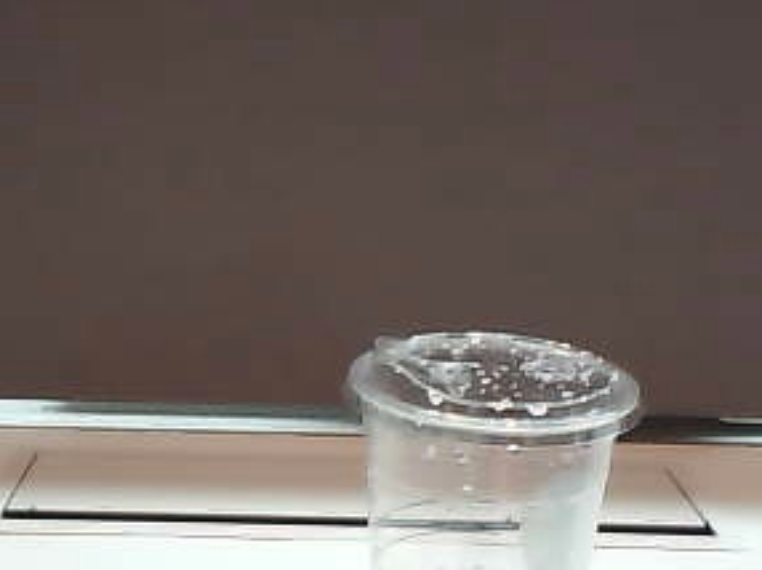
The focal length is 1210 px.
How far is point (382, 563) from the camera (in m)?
0.408
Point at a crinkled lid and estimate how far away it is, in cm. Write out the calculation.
Position in the image: (480, 382)
Endpoints: (350, 371), (637, 395)
Apparent size = √((637 − 350)² + (395 − 371)²) = 288 px
Physical size ≈ 9.2 cm
Distance = focal length × physical size / apparent size = 1210 × 9.2 / 288 = 38.7 cm
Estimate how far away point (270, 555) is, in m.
0.592
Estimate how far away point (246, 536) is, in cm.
61.2
